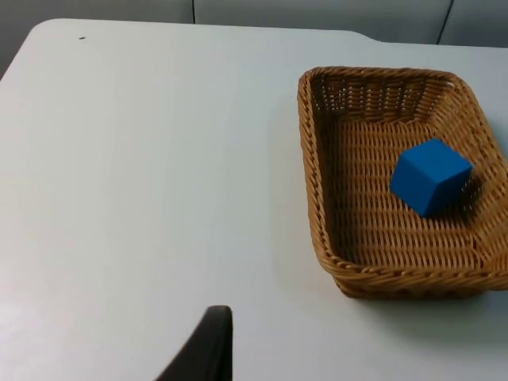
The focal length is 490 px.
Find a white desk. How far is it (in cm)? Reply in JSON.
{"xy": [144, 175], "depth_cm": 54.6}
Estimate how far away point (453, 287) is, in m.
0.399
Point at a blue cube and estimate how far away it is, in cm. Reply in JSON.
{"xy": [430, 176], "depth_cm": 47.2}
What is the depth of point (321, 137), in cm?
58.4
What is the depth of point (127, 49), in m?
0.712
